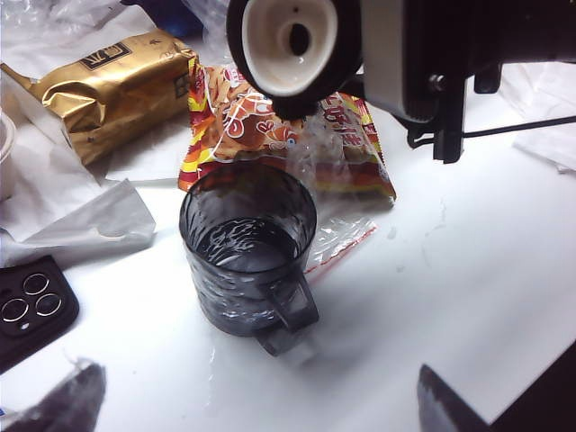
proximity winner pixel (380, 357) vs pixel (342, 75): pixel (342, 75)
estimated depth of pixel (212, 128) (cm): 31.0
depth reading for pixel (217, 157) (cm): 29.3
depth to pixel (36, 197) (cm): 32.1
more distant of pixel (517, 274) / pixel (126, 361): pixel (517, 274)
